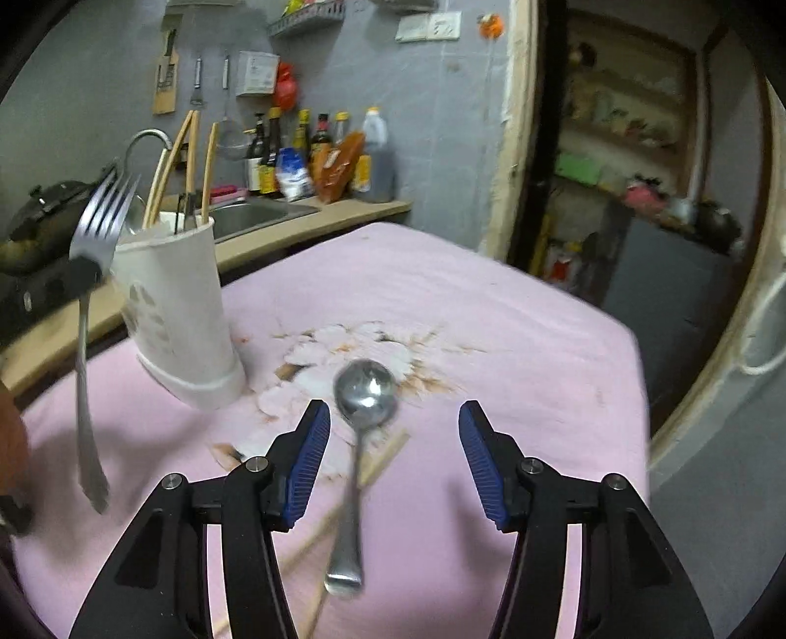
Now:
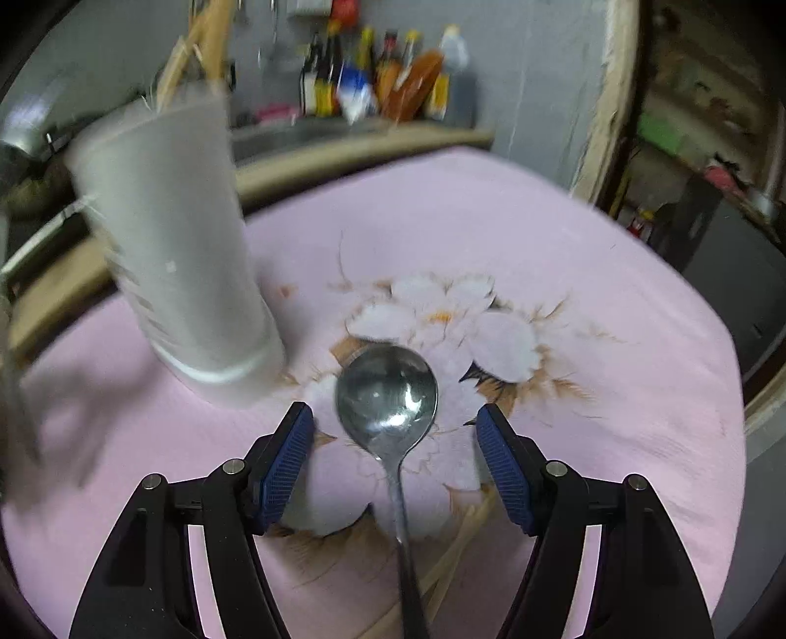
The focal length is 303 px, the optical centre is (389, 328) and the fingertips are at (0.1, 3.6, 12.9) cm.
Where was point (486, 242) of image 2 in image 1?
[381, 296]
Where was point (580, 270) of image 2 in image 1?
[457, 306]
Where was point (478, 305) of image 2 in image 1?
[369, 339]
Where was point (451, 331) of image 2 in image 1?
[349, 356]
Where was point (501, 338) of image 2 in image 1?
[384, 357]
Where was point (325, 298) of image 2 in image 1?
[270, 343]
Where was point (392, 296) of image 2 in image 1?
[313, 339]
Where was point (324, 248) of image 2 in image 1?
[269, 311]
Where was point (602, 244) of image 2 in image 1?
[481, 283]
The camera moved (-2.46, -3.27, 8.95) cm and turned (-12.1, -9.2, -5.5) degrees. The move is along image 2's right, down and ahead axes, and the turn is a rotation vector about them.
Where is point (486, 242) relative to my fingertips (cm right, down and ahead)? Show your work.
Same point in image 1: (381, 296)
Lens distortion: too large to triangulate
Estimated depth ≈ 22.1 cm
Right of the camera ≈ 7.5 cm
Down from the camera ≈ -6.7 cm
Offset = (right, down, depth) - fingertips = (7.5, -6.7, 22.1) - (0.1, 3.6, 12.9) = (7.4, -10.3, 9.2) cm
Would closing now pinch that exact spot? no
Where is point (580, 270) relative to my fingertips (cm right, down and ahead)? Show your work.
Same point in image 1: (457, 306)
Lens distortion: too large to triangulate
Estimated depth ≈ 20.4 cm
Right of the camera ≈ 15.3 cm
Down from the camera ≈ -4.7 cm
Offset = (right, down, depth) - fingertips = (15.3, -4.7, 20.4) - (0.1, 3.6, 12.9) = (15.2, -8.3, 7.5) cm
Would closing now pinch that exact spot? no
